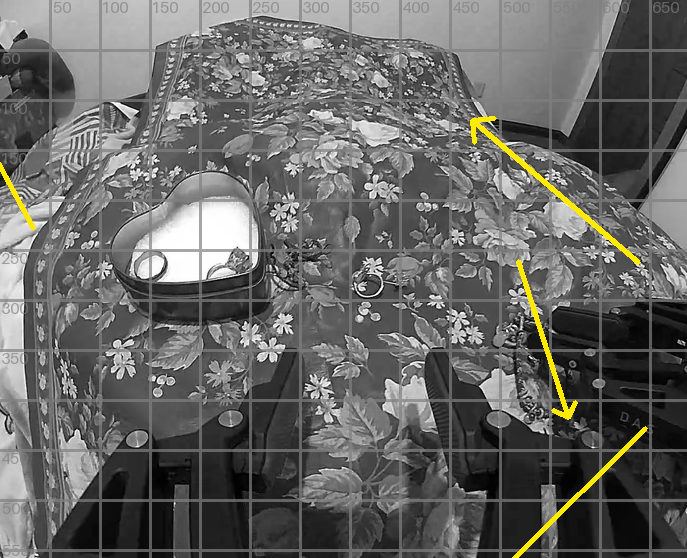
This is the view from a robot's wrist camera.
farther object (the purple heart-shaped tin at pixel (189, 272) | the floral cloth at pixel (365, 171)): the floral cloth
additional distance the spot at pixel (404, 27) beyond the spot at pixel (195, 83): 733 mm
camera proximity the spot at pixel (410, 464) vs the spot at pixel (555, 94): the spot at pixel (410, 464)
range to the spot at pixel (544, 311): 198 mm
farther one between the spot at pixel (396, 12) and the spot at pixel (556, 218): the spot at pixel (396, 12)
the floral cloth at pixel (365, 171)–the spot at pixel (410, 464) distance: 201 mm
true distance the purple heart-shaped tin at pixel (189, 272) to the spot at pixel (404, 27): 1601 mm
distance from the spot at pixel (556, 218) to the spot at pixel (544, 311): 93 mm
